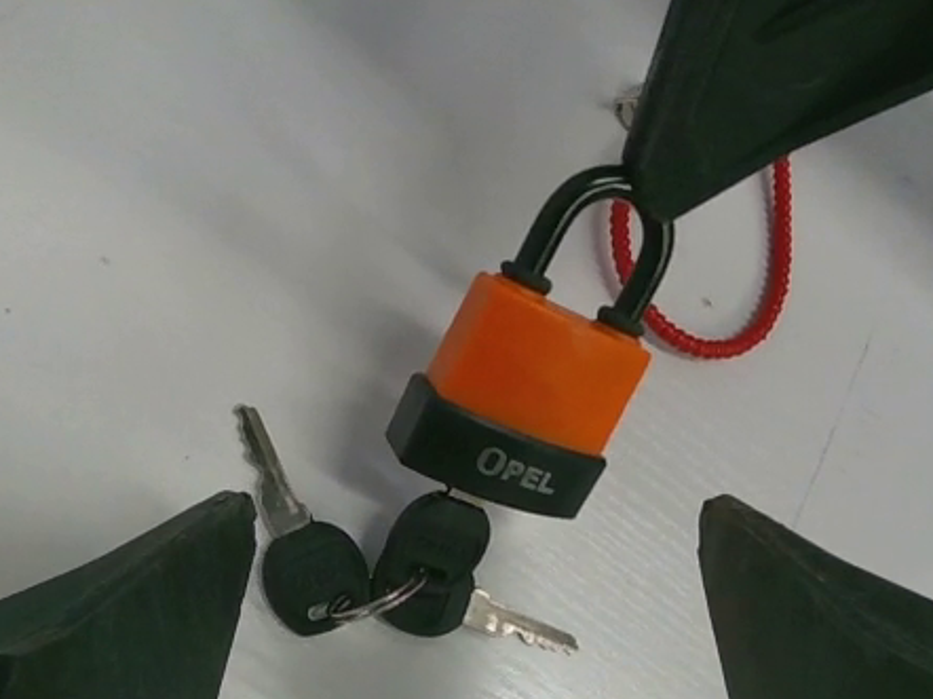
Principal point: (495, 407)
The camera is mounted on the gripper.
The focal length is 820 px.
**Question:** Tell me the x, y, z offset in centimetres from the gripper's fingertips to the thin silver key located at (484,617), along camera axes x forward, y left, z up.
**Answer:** 4.6, -0.2, -3.1

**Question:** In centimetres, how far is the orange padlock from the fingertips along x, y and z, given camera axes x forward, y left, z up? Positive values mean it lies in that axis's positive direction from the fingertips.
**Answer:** 1.4, -0.7, 1.6

